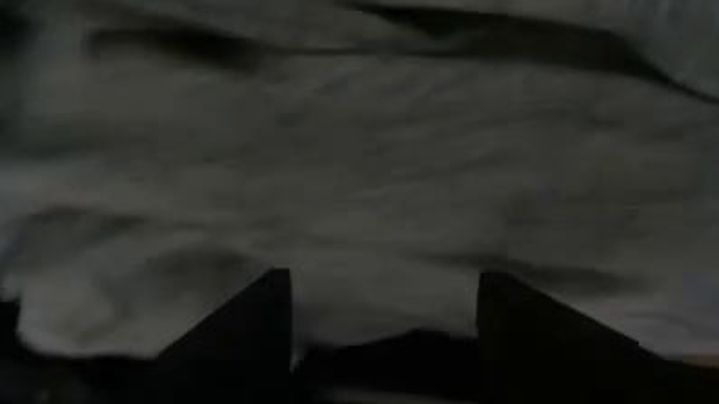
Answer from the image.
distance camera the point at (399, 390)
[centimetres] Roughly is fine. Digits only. 15
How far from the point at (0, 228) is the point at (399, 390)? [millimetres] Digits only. 111
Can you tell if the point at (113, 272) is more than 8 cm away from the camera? yep
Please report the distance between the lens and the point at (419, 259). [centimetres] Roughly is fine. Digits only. 15
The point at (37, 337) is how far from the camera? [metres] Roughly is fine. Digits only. 0.16
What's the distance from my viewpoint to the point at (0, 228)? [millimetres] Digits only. 149
